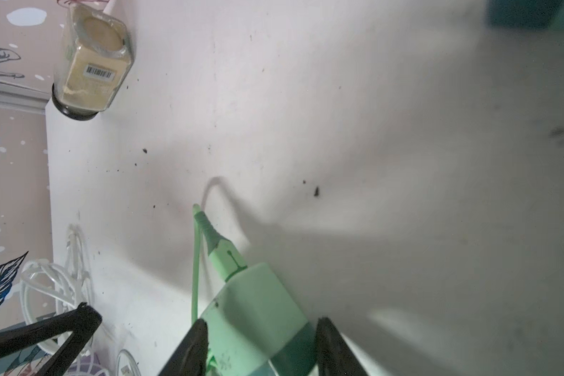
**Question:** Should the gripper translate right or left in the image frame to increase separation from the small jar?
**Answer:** right

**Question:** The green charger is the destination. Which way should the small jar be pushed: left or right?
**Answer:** right

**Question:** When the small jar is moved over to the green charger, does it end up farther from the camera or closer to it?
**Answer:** closer

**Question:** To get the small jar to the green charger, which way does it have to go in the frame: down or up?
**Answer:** down

